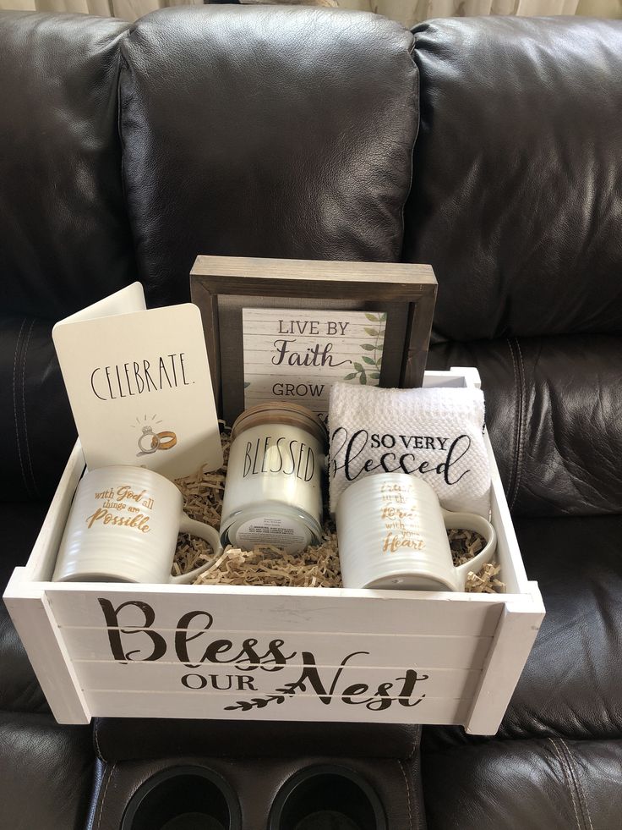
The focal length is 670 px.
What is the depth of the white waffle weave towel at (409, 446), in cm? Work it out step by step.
Edge pixels: (328, 451), (487, 451)
Actual size ≈ 18.2 cm
Size in the image = 487 - 328 = 159 px
Depth = focal length * actual size / size in the image = 670 * 18.2 / 159 = 76.7 cm
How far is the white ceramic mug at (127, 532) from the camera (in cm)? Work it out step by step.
Edge pixels: (58, 549), (222, 549)
Actual size ≈ 16.4 cm
Size in the image = 222 - 58 = 164 px
Depth = focal length * actual size / size in the image = 670 * 16.4 / 164 = 67.0 cm
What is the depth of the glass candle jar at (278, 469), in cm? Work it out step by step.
Edge pixels: (285, 402), (286, 552)
Actual size ≈ 16.4 cm
Size in the image = sqrt((286 - 285)^2 + (552 - 402)^2) = 150 px
Depth = focal length * actual size / size in the image = 670 * 16.4 / 150 = 73.3 cm
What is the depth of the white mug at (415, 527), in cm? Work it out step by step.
Edge pixels: (337, 532), (495, 532)
Actual size ≈ 15.6 cm
Size in the image = 495 - 337 = 158 px
Depth = focal length * actual size / size in the image = 670 * 15.6 / 158 = 66.2 cm
